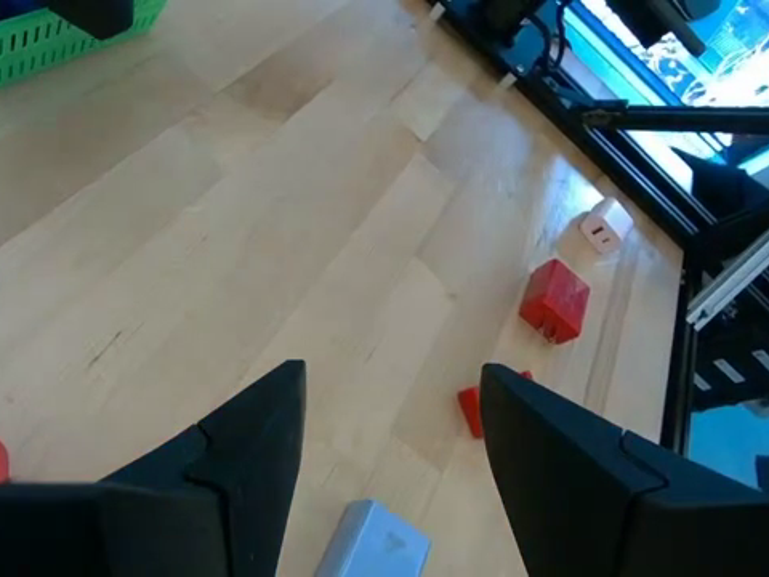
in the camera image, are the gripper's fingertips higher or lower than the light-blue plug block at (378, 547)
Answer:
The gripper's fingertips are higher in the camera image.
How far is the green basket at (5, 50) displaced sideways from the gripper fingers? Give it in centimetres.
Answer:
Estimate: 19.0 cm left.
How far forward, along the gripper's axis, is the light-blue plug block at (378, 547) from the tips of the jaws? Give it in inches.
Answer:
Looks like 4.4 in.
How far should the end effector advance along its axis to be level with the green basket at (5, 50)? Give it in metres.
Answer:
Roughly 0.203 m ahead of the tips.
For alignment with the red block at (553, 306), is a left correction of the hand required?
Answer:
no
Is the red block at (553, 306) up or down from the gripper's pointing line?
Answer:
Go down.
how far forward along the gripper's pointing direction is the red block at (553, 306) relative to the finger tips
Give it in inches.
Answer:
Estimated 11.3 in.
